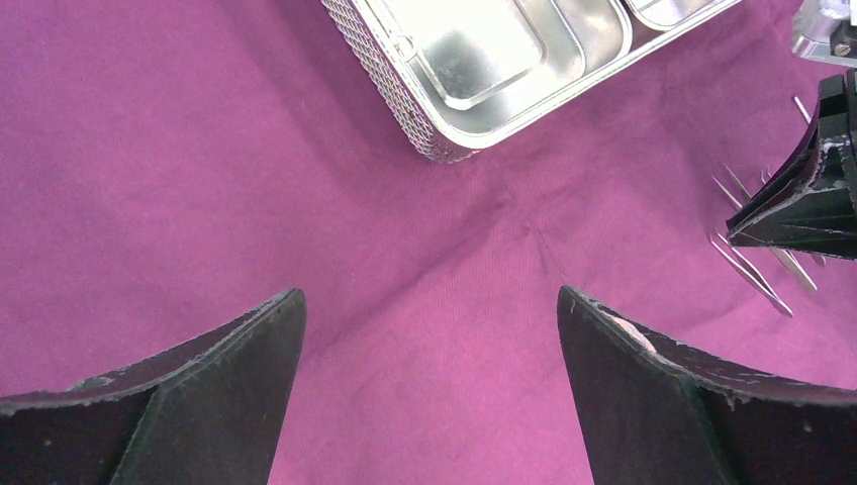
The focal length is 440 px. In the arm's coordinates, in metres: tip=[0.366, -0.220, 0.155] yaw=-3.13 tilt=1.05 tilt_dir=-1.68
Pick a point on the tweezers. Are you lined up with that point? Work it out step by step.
Tweezers: at (739, 263)
Spot straight below the gripper: (388, 304)
Offset right in the picture ≈ 0.285 m
Offset up in the picture ≈ 0.031 m
Picture right, in the arm's axes = (cos(yaw), sin(yaw)) = (cos(-3.13), sin(-3.13)) = (-1.000, -0.012)
Picture up, in the arm's axes = (-sin(yaw), cos(yaw)) = (0.012, -1.000)
Move = offset right × picture right + offset up × picture up = 0.285 × (-1.000, -0.012) + 0.031 × (0.012, -1.000) = (-0.285, -0.034) m
Target = tip + move = (0.366, -0.220) + (-0.285, -0.034) = (0.081, -0.254) m
Distance to move = √((-0.285)² + (-0.034)²) = 0.287 m
Lined up (within 0.02 m)? 0.287 ≥ 0.02, so no
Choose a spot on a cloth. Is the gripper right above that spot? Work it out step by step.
Cloth: at (218, 181)
Spot straight below the gripper: (388, 304)
Offset right in the picture ≈ -0.105 m
Offset up in the picture ≈ 0.075 m
Picture right, in the arm's axes = (cos(yaw), sin(yaw)) = (cos(-3.13), sin(-3.13)) = (-1.000, -0.012)
Picture up, in the arm's axes = (-sin(yaw), cos(yaw)) = (0.012, -1.000)
Move = offset right × picture right + offset up × picture up = -0.105 × (-1.000, -0.012) + 0.075 × (0.012, -1.000) = (0.106, -0.074) m
Target = tip + move = (0.366, -0.220) + (0.106, -0.074) = (0.472, -0.294) m
Distance to move = √(0.106² + (-0.074)²) = 0.129 m
Lined up (within 0.02 m)? 0.129 ≥ 0.02, so no
